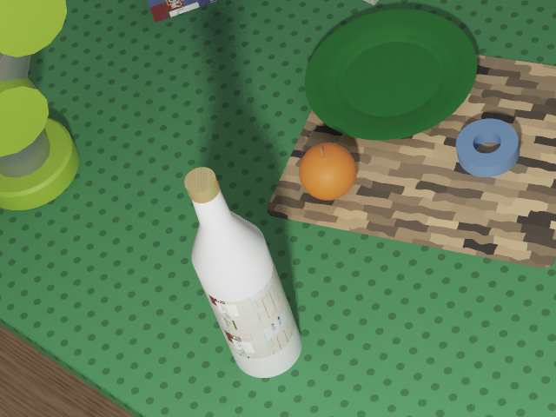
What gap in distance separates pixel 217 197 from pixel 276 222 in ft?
1.08

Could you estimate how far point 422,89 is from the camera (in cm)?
181.7

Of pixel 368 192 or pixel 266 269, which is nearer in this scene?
pixel 266 269

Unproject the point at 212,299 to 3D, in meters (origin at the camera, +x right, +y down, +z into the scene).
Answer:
(-0.066, 0.091, 1.523)

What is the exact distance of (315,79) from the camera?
1851 millimetres

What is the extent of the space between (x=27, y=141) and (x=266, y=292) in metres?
0.41

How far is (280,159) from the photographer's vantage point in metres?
1.80

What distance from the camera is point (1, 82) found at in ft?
5.62

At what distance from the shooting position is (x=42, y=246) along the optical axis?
5.908 feet

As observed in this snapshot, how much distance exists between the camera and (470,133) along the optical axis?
1742 mm

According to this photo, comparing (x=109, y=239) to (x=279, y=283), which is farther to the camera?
(x=109, y=239)

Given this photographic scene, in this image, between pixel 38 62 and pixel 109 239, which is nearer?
pixel 109 239

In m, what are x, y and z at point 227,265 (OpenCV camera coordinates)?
(-0.049, 0.055, 1.472)

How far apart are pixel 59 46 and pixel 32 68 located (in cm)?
4.7

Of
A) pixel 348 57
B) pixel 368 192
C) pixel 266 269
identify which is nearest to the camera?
pixel 266 269

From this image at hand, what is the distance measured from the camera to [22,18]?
5.430 feet

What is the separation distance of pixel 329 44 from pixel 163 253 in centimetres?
34.5

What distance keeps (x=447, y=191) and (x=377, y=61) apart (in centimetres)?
22.3

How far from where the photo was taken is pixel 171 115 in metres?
1.89

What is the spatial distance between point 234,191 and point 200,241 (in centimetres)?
32.3

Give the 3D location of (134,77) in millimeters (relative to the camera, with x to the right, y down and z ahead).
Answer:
(-184, -167, 1937)

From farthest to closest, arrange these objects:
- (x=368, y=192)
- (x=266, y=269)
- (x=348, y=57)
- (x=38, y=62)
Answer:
(x=38, y=62)
(x=348, y=57)
(x=368, y=192)
(x=266, y=269)

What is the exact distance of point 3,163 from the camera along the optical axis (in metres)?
1.81
